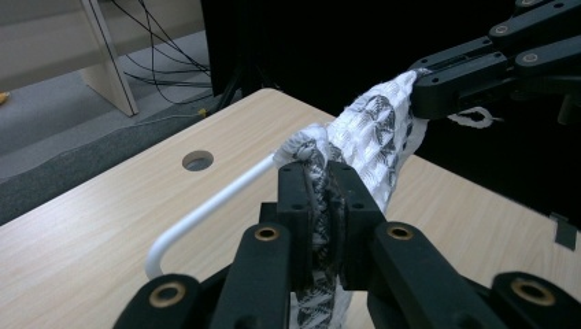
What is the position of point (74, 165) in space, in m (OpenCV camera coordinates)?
(-0.990, 0.002, 1.353)

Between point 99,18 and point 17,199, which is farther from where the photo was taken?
point 99,18

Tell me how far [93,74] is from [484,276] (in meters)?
2.00

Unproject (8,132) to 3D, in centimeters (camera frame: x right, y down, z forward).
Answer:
(-144.2, -16.6, 151.3)

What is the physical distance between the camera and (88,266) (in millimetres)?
341

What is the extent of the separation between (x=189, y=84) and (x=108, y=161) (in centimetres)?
72.8

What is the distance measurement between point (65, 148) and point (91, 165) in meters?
0.21

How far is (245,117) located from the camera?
1.847 feet

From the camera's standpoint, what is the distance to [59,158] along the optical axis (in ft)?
4.54

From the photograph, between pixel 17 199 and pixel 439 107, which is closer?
pixel 439 107

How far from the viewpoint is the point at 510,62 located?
13.2 centimetres

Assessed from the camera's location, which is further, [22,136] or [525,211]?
[22,136]

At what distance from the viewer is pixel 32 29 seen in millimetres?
1165

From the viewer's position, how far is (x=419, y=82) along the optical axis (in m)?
0.14

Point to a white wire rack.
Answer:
(206, 211)

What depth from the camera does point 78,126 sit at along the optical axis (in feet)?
5.12

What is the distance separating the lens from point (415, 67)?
151mm

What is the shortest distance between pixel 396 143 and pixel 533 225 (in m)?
0.38
